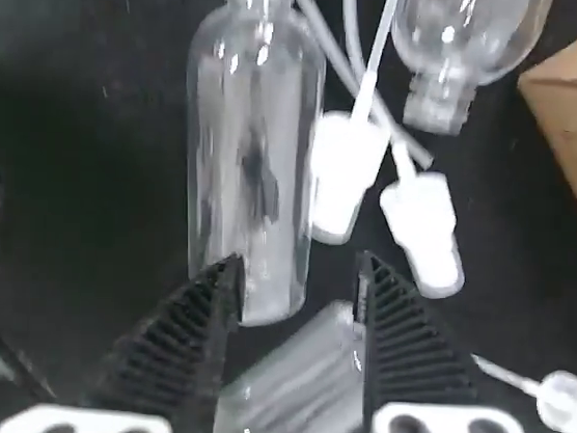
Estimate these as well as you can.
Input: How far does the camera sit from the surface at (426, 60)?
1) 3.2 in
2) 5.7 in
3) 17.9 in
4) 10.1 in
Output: 2) 5.7 in
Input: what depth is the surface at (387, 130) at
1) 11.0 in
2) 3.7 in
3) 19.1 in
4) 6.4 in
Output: 4) 6.4 in
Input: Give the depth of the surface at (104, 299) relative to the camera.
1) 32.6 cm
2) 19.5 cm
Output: 2) 19.5 cm
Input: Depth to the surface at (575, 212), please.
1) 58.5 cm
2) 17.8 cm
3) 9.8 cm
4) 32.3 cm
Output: 2) 17.8 cm
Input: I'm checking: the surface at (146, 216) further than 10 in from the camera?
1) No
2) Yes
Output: 1) No
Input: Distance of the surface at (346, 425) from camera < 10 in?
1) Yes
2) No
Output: 1) Yes
